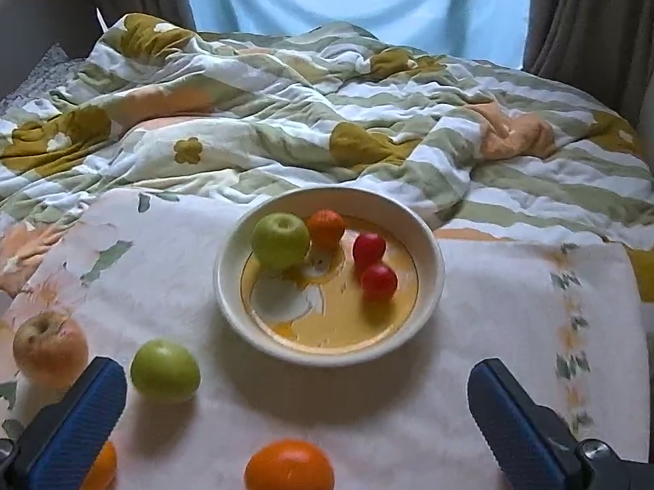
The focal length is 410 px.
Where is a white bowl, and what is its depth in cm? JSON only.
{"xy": [376, 208], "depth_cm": 40.3}
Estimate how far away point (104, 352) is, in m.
0.342
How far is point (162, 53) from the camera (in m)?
0.999
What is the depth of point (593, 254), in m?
0.353
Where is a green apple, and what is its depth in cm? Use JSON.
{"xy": [280, 241], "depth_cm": 35.1}
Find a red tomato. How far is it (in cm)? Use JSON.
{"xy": [376, 280], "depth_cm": 33.7}
